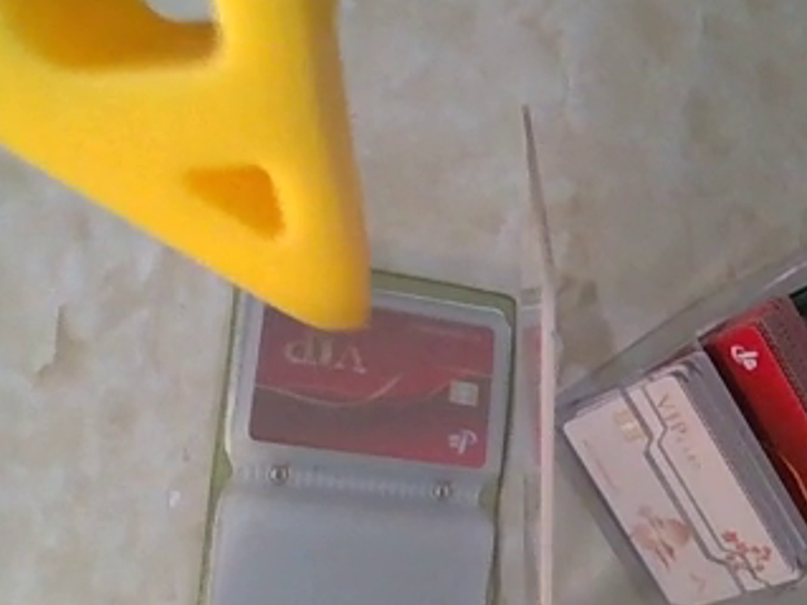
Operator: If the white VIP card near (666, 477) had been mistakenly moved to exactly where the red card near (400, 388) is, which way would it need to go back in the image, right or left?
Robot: right
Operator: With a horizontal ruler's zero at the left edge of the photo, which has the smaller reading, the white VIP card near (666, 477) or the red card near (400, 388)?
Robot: the red card
